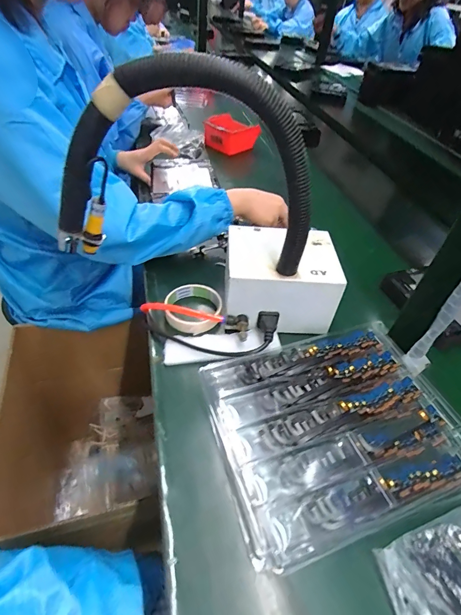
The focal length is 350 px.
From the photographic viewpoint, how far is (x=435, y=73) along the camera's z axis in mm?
1125

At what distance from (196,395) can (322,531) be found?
0.637 ft

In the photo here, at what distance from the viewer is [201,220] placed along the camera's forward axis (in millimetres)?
551

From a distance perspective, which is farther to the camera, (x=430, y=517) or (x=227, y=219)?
(x=227, y=219)

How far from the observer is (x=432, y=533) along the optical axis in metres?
0.34

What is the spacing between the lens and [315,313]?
0.49m

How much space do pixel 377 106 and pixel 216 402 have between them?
4.417 feet

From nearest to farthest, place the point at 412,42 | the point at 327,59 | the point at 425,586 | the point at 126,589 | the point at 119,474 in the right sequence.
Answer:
the point at 425,586, the point at 126,589, the point at 119,474, the point at 412,42, the point at 327,59

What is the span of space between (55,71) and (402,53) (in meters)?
1.57

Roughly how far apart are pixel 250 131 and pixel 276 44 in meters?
1.38

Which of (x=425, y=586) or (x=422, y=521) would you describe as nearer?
(x=425, y=586)

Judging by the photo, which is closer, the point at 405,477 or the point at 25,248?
the point at 405,477

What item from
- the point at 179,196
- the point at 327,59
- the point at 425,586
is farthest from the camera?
the point at 327,59

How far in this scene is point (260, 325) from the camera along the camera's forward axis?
1.602 ft

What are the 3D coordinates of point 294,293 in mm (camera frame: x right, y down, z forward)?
(85, -19, 464)

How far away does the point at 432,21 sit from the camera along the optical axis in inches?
53.99

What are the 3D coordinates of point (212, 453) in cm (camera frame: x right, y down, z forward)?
(-2.0, 15.9, 38.0)

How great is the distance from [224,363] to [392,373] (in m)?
0.22

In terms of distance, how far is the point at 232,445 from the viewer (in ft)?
1.26

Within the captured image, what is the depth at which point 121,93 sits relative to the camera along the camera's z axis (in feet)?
1.04

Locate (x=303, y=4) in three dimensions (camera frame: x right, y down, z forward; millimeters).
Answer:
(426, -1760, 2019)

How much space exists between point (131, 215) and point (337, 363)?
15.11 inches

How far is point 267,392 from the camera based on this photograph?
424mm
